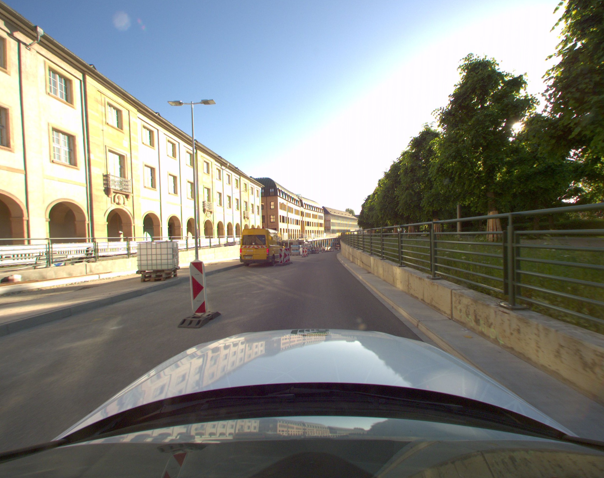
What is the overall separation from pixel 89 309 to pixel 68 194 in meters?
14.9

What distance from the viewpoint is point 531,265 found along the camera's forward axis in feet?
12.8

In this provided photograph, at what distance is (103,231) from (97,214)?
1.27 meters

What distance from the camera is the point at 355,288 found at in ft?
24.5

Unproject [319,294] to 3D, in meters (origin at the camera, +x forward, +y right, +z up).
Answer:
(6.85, 0.54, -1.61)

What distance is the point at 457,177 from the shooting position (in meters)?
12.8

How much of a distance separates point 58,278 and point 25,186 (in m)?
7.69

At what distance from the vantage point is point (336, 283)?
28.1ft

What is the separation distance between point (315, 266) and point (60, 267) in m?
12.3

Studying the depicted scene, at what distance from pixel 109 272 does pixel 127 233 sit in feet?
32.7

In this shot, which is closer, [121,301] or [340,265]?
[121,301]

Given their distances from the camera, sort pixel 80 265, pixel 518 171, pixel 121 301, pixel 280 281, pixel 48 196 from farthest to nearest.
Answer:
1. pixel 48 196
2. pixel 518 171
3. pixel 80 265
4. pixel 280 281
5. pixel 121 301

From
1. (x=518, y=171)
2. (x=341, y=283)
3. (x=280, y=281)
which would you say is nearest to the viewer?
(x=341, y=283)

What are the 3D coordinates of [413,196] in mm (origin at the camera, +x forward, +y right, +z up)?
(19848, 9604, 3572)

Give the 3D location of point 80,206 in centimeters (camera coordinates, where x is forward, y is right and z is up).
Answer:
(1621, -1496, 219)

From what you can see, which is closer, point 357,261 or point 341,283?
point 341,283

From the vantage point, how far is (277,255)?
17.3m

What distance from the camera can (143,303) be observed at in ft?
19.9

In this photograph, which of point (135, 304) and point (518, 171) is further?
point (518, 171)

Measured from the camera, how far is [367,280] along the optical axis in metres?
8.28

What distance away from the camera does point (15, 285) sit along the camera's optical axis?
8.48 meters

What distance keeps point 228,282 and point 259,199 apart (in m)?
47.6

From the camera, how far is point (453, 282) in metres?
4.43
